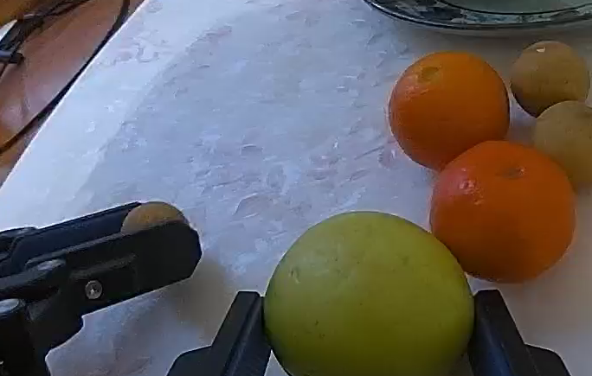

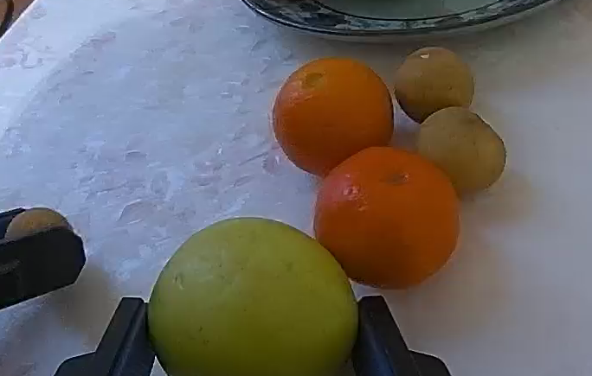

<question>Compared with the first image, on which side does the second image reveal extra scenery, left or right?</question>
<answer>right</answer>
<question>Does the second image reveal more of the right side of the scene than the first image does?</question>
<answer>yes</answer>
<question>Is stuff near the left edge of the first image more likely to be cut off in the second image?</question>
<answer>yes</answer>
